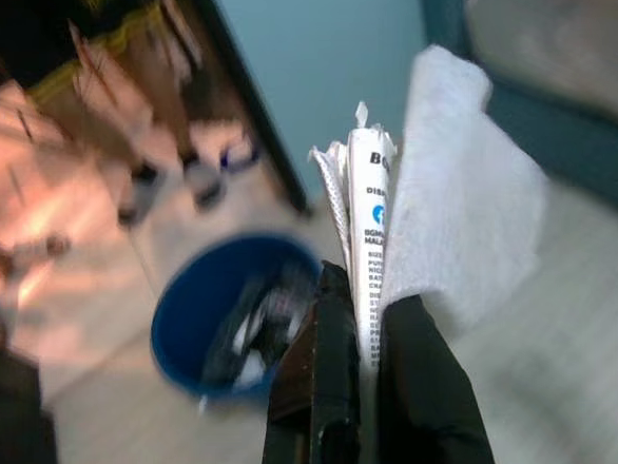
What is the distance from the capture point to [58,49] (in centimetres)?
90.4

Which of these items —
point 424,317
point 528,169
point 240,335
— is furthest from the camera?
point 240,335

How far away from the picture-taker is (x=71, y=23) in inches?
35.32

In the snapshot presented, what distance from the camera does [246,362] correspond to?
2.332ft

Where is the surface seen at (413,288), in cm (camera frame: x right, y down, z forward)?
(2.1, 1.1, 8.5)

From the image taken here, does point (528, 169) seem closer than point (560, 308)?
Yes

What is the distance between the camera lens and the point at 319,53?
0.857m

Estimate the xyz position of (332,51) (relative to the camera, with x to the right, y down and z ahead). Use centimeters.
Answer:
(4.8, -36.2, 87.1)

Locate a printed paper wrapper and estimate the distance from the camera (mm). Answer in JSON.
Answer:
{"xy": [371, 227], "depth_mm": 91}

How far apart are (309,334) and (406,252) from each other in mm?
29

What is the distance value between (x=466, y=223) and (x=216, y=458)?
33.59 inches

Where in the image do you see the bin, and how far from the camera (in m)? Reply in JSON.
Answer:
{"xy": [229, 322], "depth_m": 0.747}

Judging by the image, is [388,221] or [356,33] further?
[356,33]

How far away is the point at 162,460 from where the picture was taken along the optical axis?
0.832m

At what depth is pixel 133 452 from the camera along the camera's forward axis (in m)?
0.854

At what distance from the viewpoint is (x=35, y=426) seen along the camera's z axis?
2.923 feet

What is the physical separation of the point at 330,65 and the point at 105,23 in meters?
0.480

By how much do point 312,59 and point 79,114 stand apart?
559mm

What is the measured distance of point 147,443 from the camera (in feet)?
2.818
